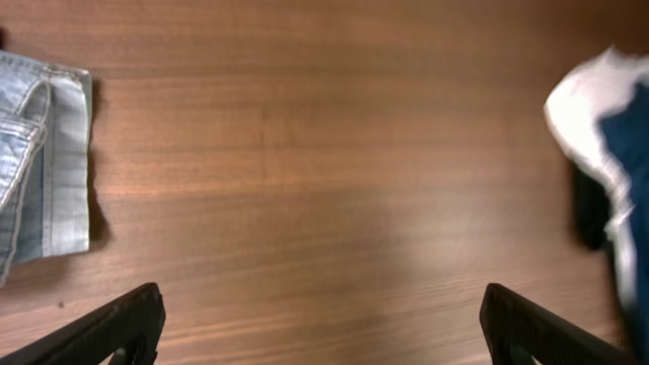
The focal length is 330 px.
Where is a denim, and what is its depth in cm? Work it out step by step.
Position in the image: (46, 90)
Opposite edges: (45, 63), (45, 256)
Span in the image = 256 - 63 = 193 px
Physical span ≈ 18.1 cm
Depth = focal length · physical span / span in the image = 330 · 18.1 / 193 = 30.9 cm
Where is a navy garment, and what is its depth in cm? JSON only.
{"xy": [625, 126], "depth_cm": 54.2}
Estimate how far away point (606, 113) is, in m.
0.550
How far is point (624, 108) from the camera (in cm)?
56.1
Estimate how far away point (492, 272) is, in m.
0.435
